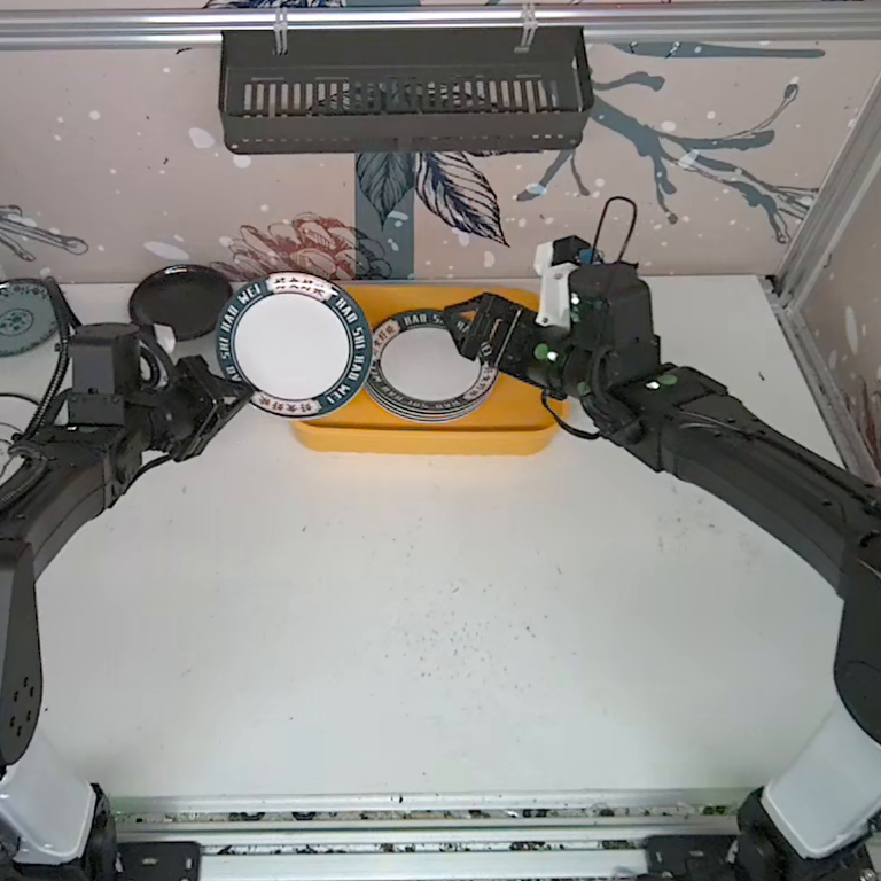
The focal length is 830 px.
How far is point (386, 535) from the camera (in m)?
0.976
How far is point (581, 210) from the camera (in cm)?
118.0
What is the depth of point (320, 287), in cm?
97.8
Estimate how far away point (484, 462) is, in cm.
103.2
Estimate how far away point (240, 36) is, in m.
0.923
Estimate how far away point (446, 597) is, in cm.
92.2
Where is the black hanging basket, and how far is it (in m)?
(332, 98), 1.067 m
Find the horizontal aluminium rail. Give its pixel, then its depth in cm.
(571, 26), 91.8 cm
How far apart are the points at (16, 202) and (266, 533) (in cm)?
58.6
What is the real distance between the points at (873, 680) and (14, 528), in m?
0.525
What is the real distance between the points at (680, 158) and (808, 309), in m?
0.345
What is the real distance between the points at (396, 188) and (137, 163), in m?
0.350
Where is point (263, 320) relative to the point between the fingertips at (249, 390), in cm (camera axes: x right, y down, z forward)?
1.1, -7.9, 4.1
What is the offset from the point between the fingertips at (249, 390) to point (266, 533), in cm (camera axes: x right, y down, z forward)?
1.3, 17.0, 5.7
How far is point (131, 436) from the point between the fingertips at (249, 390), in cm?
21.4
